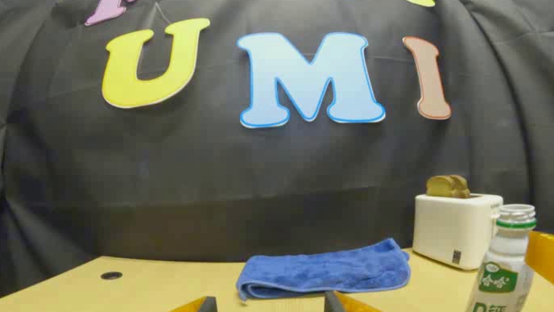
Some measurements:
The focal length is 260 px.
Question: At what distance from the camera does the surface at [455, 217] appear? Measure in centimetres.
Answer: approx. 47.8 cm

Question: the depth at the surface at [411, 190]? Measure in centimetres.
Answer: approx. 73.4 cm

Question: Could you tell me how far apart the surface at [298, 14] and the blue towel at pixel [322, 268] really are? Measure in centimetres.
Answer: approx. 89.5 cm

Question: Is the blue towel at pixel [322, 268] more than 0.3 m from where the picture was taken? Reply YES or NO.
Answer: YES

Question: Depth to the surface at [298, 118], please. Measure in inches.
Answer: approx. 29.1 in

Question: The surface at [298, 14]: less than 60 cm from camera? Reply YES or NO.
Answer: NO

